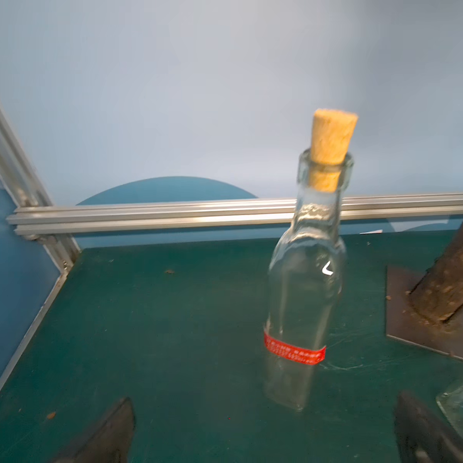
- Where is the corked bottle at <305, 280> left-right relative to the gripper fingers, and how far?
(A) left 2.9 cm (B) right 2.9 cm
- (B)
- Compute the distance along the gripper's forward axis from the finger tips to the corked bottle at <305, 280>.
(A) 3.4 cm (B) 8.5 cm (C) 5.4 cm
- (B)
